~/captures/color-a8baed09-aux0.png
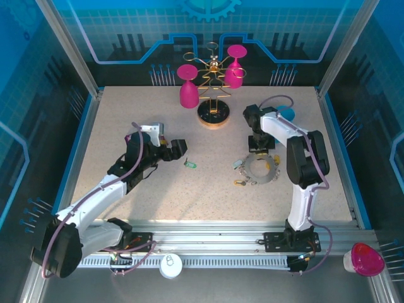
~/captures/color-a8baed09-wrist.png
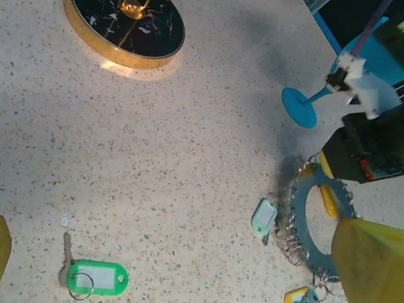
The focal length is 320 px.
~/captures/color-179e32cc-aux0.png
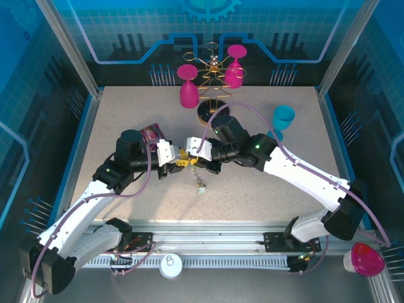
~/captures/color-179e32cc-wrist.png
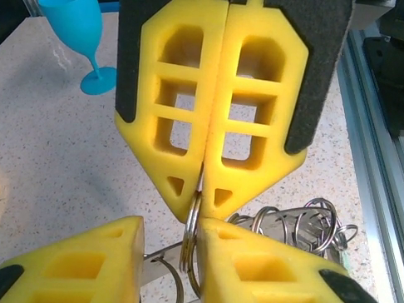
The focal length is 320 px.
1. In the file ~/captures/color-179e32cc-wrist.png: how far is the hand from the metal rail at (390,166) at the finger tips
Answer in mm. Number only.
368
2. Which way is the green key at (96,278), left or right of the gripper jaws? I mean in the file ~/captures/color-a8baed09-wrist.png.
left
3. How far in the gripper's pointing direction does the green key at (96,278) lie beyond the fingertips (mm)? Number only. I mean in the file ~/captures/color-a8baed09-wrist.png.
94
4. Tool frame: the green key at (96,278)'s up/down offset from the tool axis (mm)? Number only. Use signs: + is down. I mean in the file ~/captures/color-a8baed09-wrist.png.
149
